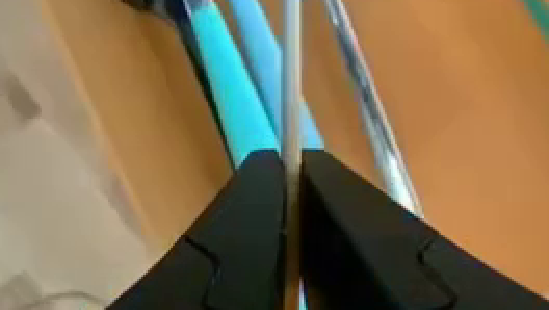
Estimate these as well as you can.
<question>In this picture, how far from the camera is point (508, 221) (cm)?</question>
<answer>24.8 cm</answer>
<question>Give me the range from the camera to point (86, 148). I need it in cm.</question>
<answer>25.6 cm</answer>
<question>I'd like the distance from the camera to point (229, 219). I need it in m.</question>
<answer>0.081 m</answer>
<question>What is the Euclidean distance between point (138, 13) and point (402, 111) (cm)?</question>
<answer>10.3 cm</answer>
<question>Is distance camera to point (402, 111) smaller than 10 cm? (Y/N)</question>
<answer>N</answer>
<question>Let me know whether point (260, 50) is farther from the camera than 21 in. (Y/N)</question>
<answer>N</answer>
